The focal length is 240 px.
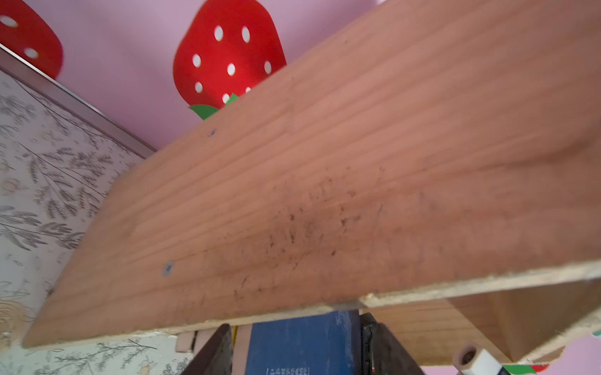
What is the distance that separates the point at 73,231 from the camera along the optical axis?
0.284 m

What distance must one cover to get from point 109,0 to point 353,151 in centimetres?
32.9

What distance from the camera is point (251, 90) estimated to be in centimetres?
24.0

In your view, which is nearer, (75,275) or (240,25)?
(75,275)

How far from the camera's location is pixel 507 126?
8.7 centimetres

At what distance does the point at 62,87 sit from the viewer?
340mm

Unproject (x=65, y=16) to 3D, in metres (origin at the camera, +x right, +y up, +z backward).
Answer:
(-0.265, 0.181, -0.282)

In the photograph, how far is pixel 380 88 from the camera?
0.449 feet

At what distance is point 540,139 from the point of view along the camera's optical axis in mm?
79

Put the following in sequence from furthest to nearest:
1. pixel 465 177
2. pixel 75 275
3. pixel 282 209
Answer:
pixel 75 275
pixel 282 209
pixel 465 177

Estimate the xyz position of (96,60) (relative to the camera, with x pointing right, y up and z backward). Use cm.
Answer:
(-26.2, 15.3, -31.8)

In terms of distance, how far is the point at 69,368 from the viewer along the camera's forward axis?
0.243m

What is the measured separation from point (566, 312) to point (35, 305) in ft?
1.413

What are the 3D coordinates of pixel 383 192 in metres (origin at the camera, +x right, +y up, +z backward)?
(0.035, -0.003, -0.100)

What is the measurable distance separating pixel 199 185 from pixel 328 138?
0.116m

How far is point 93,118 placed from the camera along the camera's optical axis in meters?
0.345

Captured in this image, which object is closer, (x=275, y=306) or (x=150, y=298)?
(x=275, y=306)

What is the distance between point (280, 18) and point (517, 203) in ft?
0.999

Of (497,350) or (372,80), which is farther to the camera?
(497,350)

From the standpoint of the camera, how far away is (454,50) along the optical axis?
12.1 centimetres

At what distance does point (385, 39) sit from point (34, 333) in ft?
1.269

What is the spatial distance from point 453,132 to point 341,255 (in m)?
0.066

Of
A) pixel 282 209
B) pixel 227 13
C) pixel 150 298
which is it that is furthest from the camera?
pixel 227 13
